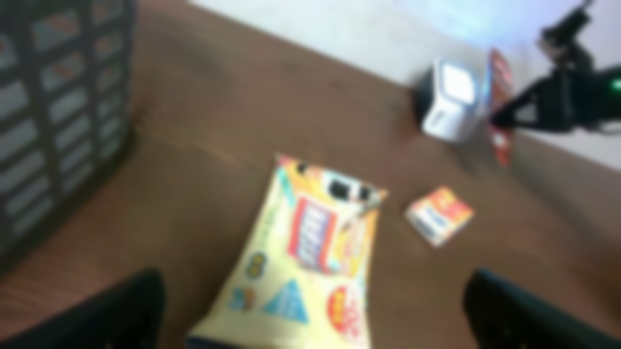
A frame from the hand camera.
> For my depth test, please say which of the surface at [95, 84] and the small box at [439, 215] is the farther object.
small box at [439, 215]
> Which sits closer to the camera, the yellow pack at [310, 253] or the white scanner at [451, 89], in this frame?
yellow pack
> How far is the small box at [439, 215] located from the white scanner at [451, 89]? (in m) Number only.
0.246
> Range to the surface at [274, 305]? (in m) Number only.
0.209
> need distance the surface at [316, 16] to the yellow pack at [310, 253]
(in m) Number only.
0.458
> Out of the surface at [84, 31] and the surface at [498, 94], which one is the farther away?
surface at [498, 94]
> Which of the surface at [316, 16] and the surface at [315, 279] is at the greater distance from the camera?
surface at [316, 16]
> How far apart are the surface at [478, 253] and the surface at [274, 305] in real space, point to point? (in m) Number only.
0.290
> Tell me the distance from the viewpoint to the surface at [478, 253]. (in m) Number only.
0.386
